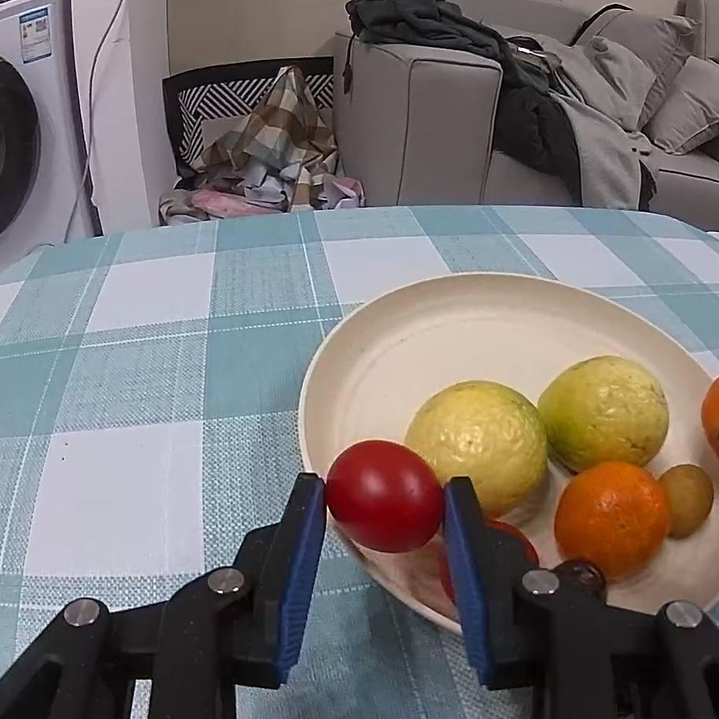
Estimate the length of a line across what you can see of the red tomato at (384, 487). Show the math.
True span ≈ 2.9 cm
Opposite edges: (384, 440), (384, 551)
Apparent span = 551 - 440 = 111 px
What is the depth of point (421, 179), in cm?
87.0
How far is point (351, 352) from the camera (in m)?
0.21
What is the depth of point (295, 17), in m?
1.17
